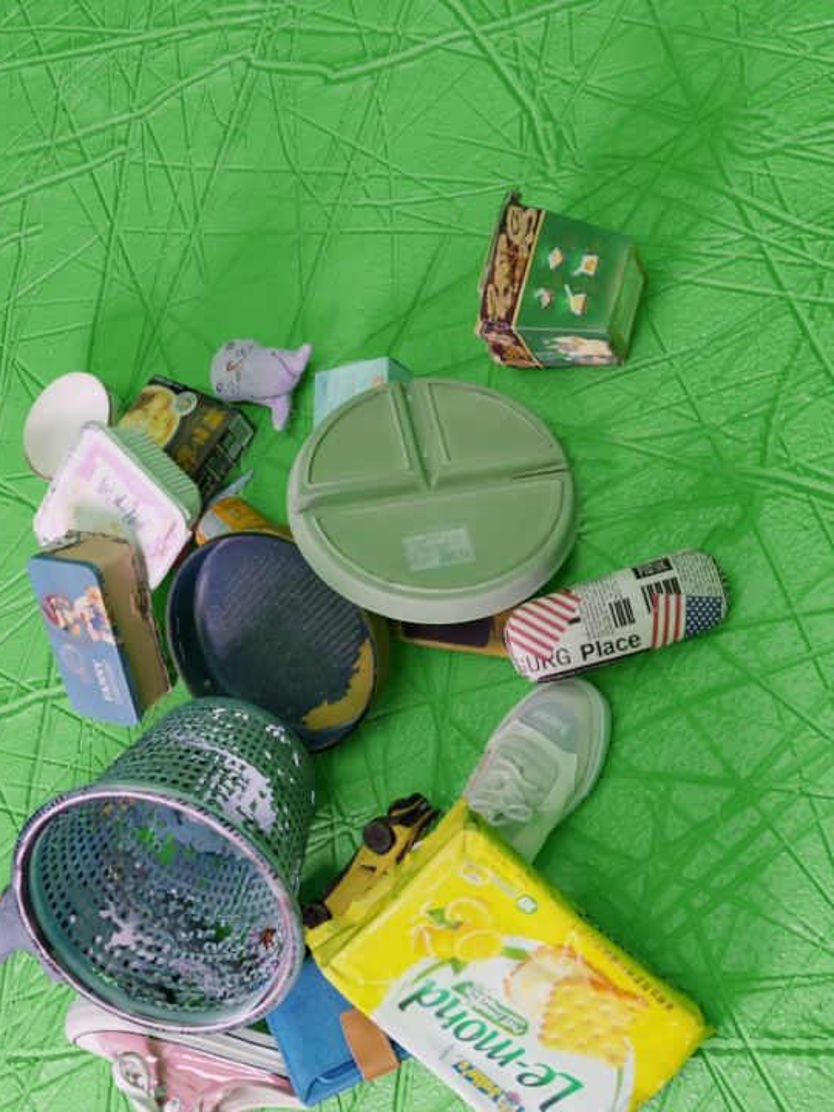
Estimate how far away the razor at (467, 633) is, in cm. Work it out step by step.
Opposite edges: (392, 627), (524, 609)
Actual size parallel to the image plane ≈ 10.4 cm
Size in the image = √((524 - 392)² + (627 - 609)²) = 133 px
Focal length ≈ 1420 px
Distance = focal length × actual size / size in the image = 1420 × 10.4 / 133 = 111.0 cm
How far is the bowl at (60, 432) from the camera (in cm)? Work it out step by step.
Opposite edges: (25, 457), (102, 381)
Actual size parallel to the image plane ≈ 10.7 cm
Size in the image = √((102 - 25)² + (457 - 381)²) = 108 px
Distance = focal length × actual size / size in the image = 1420 × 10.7 / 108 = 140.7 cm
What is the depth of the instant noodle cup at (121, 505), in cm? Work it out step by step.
Opposite edges: (48, 483), (190, 536)
Actual size parallel to the image plane ≈ 13.7 cm
Size in the image = √((190 - 48)² + (536 - 483)²) = 152 px
Distance = focal length × actual size / size in the image = 1420 × 13.7 / 152 = 128.0 cm
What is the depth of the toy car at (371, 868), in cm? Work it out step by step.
Opposite edges: (426, 797), (306, 925)
Actual size parallel to the image plane ≈ 13.6 cm
Size in the image = √((426 - 306)² + (925 - 797)²) = 175 px
Distance = focal length × actual size / size in the image = 1420 × 13.6 / 175 = 110.4 cm
